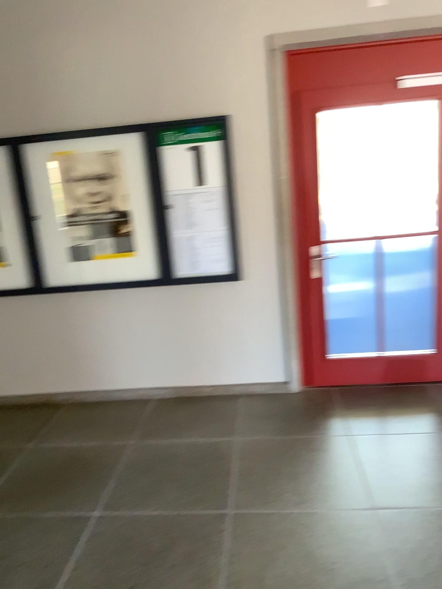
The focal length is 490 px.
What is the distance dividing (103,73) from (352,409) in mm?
2830

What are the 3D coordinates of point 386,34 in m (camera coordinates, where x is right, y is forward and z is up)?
(1.06, 3.13, 1.61)

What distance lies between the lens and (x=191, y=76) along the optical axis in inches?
129

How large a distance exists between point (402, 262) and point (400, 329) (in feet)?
1.60

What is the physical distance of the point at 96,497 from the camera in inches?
102

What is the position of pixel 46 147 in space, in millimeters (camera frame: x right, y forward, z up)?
(-1235, 3490, 1000)

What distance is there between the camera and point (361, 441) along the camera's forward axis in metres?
2.90

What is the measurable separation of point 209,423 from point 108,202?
171cm

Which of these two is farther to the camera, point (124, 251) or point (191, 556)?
point (124, 251)

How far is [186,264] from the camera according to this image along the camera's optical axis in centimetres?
359

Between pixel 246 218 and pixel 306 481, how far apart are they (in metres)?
1.77

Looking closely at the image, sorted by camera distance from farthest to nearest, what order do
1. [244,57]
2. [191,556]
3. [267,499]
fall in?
1. [244,57]
2. [267,499]
3. [191,556]

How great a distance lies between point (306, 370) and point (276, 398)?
0.32m

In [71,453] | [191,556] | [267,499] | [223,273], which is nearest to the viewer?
[191,556]

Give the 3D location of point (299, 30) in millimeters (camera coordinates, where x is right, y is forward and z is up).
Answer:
(504, 3125, 1642)

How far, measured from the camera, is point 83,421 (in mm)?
3461

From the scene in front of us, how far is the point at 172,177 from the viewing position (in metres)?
3.44

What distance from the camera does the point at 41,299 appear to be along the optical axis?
12.3 ft

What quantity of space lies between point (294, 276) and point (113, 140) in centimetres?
160

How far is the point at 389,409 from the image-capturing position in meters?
3.27

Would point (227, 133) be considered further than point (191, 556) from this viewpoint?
Yes

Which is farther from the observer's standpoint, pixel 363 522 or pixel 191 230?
pixel 191 230

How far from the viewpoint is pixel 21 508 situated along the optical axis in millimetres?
2543
